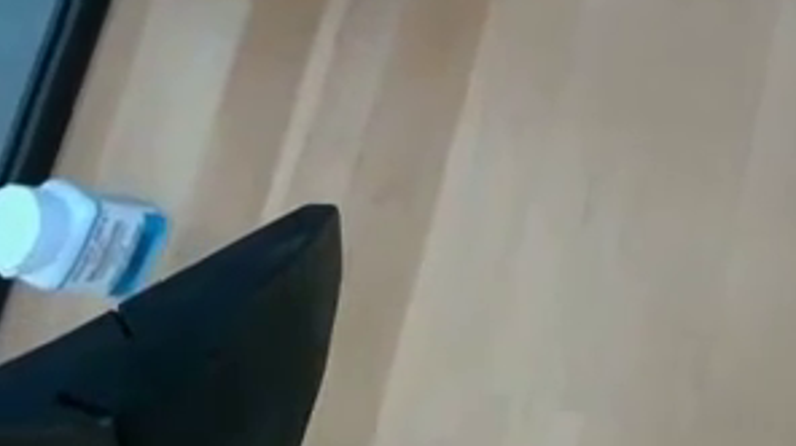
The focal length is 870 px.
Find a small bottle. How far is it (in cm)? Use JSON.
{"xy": [71, 243], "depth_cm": 41.1}
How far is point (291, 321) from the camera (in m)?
0.09
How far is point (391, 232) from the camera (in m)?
0.43
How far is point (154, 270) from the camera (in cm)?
46.4
